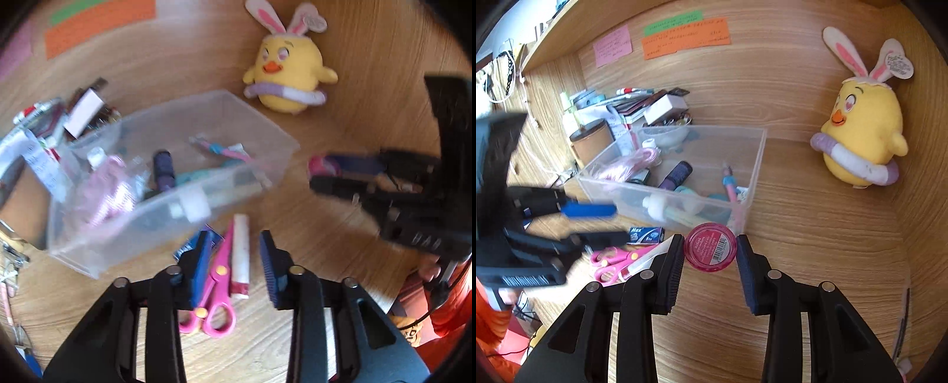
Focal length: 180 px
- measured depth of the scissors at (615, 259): 20 centimetres
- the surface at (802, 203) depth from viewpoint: 23 centimetres
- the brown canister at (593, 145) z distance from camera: 30 centimetres
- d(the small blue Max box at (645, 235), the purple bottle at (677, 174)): 10 centimetres
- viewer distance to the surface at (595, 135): 30 centimetres
